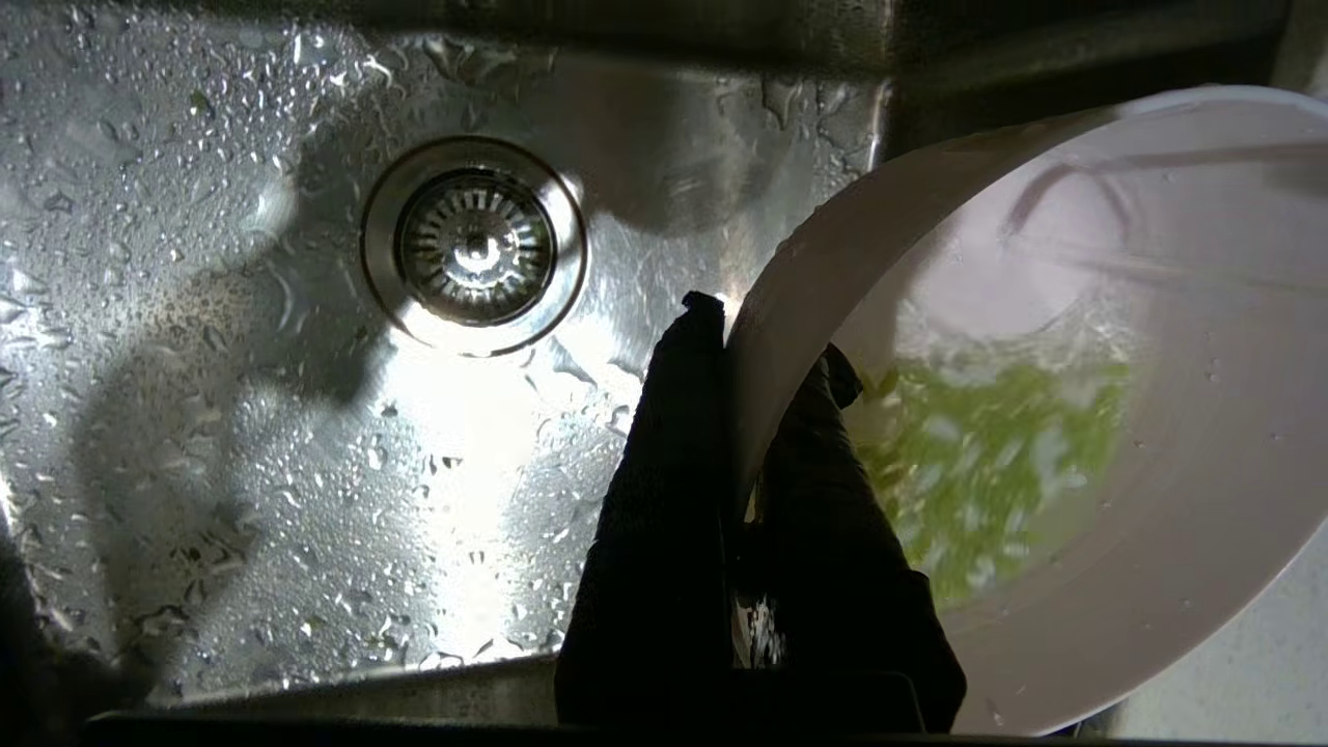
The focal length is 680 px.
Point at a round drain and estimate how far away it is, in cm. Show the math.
Position in the image: (472, 237)
Opposite edges: (362, 246), (584, 246)
Apparent span = 584 - 362 = 222 px
True span ≈ 12.1 cm
Depth = focal length * true span / apparent span = 680 * 12.1 / 222 = 37.1 cm
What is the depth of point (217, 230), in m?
0.34
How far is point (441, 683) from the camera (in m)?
0.45
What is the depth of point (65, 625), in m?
0.38
